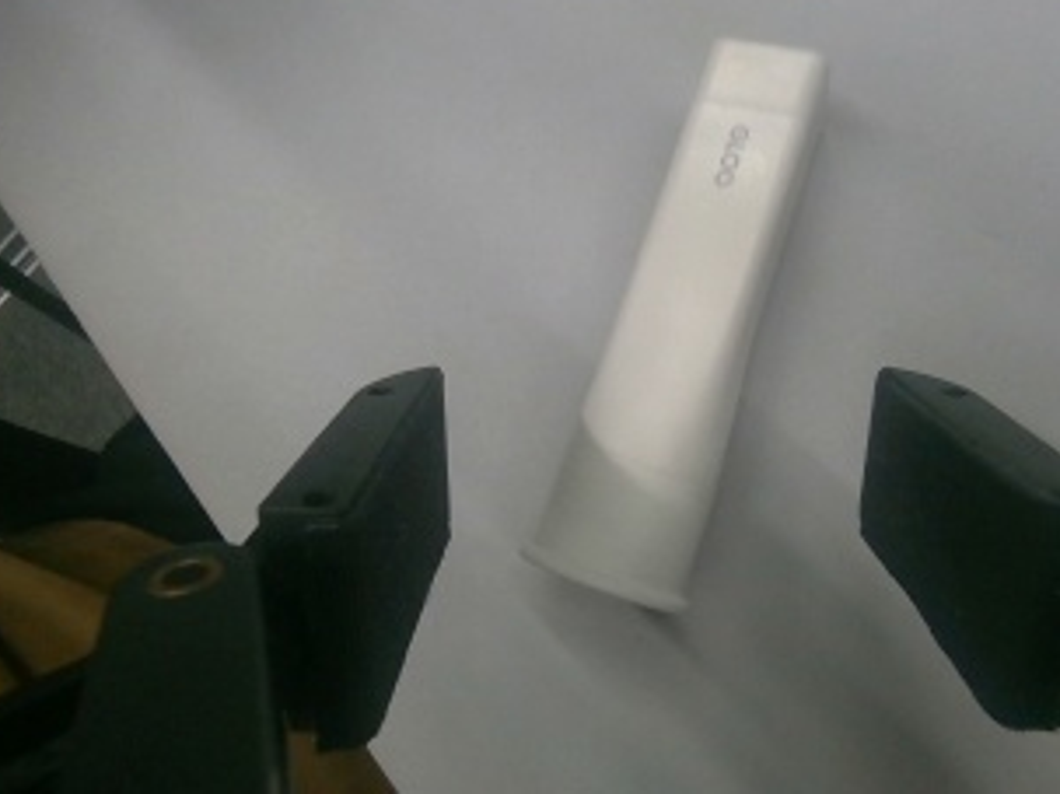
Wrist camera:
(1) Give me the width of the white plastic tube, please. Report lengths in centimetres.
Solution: 2.0 centimetres.
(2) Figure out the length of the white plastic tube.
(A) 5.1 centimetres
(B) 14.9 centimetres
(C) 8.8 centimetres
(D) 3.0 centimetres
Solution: C
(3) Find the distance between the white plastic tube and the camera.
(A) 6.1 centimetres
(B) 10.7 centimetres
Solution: B
